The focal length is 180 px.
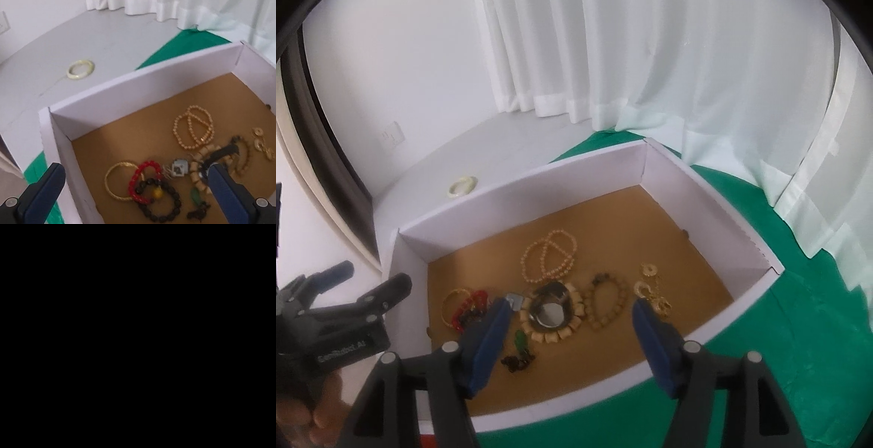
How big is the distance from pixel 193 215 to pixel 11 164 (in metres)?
0.81

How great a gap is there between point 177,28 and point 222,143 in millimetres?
497

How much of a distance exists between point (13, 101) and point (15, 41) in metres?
0.36

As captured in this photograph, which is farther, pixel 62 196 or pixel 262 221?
pixel 62 196

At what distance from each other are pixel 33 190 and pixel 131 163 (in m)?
0.23

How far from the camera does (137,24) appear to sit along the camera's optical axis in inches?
25.54

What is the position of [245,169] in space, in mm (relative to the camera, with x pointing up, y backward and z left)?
(-106, -268, -200)

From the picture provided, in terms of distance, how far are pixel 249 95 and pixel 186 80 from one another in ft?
0.60

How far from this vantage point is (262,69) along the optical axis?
34.1cm

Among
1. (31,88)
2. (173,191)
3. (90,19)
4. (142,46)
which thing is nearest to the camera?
(173,191)

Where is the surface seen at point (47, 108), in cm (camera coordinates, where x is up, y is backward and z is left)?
(0.6, -24.7, 14.1)

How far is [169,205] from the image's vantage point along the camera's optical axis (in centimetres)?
24.4

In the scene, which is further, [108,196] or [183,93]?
[183,93]

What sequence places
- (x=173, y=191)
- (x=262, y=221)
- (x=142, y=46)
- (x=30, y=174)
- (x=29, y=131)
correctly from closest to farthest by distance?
(x=262, y=221)
(x=173, y=191)
(x=30, y=174)
(x=29, y=131)
(x=142, y=46)

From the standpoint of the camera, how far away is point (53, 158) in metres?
0.20

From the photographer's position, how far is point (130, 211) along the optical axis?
0.793ft

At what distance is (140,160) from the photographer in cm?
29.4

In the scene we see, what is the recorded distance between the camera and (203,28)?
1.844 ft

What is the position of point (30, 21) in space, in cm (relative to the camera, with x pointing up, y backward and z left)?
(40.2, -58.7, 46.7)

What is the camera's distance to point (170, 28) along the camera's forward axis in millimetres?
622

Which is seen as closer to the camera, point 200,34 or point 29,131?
point 29,131

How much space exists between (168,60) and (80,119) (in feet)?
0.62

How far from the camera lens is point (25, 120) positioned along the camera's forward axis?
37.1 centimetres
